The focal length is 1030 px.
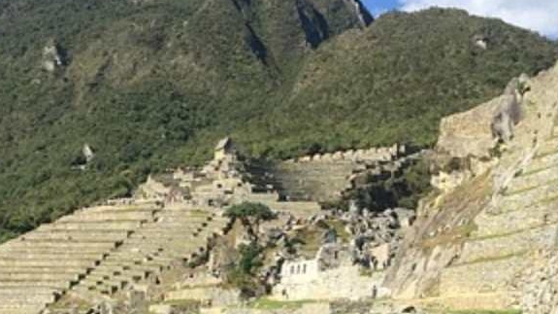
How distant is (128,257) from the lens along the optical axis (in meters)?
75.6

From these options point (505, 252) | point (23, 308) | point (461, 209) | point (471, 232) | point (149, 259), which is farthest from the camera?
point (149, 259)

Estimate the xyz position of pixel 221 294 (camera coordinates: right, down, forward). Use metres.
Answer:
(-3.18, 7.60, 56.87)

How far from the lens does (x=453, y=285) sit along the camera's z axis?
3491 cm

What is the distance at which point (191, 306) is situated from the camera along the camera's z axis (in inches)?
2130

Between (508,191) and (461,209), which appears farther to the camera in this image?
(461,209)

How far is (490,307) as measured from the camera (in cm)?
2870

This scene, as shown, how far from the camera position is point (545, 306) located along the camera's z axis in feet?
61.9

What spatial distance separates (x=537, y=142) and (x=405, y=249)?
26.7 feet

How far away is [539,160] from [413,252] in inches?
320

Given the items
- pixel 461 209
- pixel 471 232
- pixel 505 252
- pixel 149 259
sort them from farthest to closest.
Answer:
pixel 149 259 → pixel 461 209 → pixel 471 232 → pixel 505 252

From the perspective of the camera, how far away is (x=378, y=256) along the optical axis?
2121 inches

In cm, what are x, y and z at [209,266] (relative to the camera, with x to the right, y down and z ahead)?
(-488, 766, 7155)

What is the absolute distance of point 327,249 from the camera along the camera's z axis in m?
59.3

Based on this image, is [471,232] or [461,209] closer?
[471,232]

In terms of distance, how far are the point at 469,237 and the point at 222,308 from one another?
14477mm

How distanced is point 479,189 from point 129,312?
18056 millimetres

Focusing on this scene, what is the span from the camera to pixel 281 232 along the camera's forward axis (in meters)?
79.5

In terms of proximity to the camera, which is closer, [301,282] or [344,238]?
[301,282]

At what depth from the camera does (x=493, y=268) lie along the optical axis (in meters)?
32.9

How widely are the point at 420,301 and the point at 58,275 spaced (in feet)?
141

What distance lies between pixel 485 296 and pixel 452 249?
10.2 meters

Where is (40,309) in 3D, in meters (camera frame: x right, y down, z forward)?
(-14.75, 9.41, 62.80)
